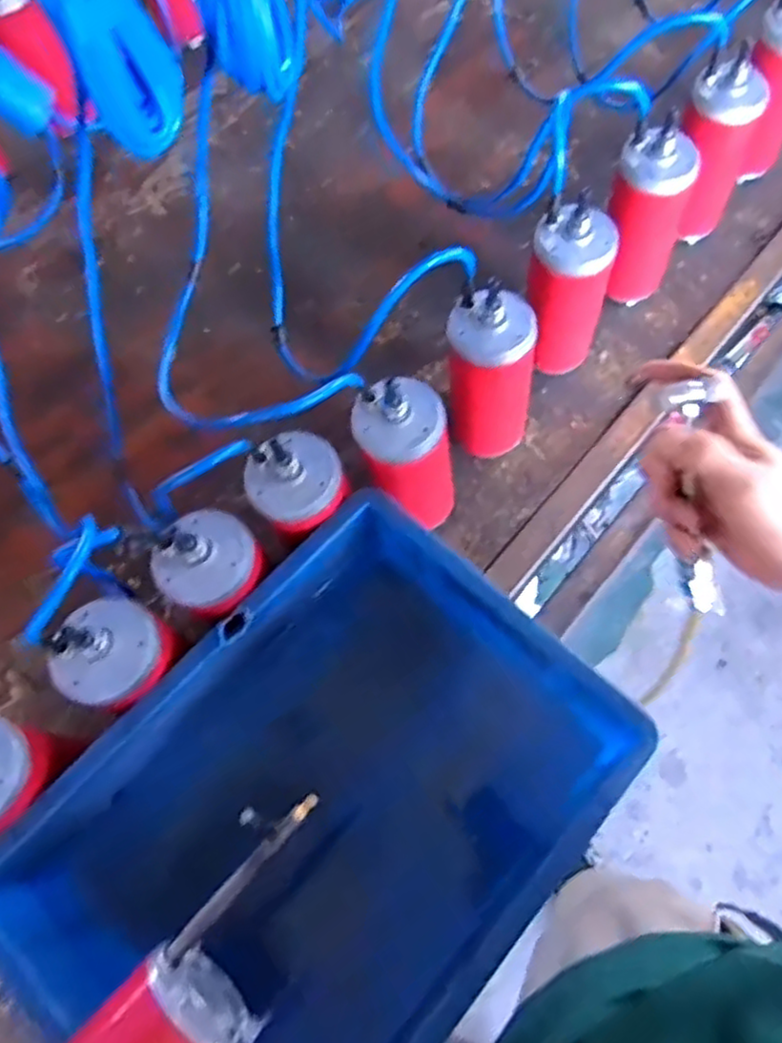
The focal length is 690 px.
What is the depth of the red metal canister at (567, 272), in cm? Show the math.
Opposite edges: (588, 196), (541, 372)
True size ≈ 18.0 cm
Apparent size = √((588 − 541)² + (372 − 196)²) = 182 px
Depth = focal length × true size ÷ apparent size = 690 × 18.0 ÷ 182 = 68.2 cm
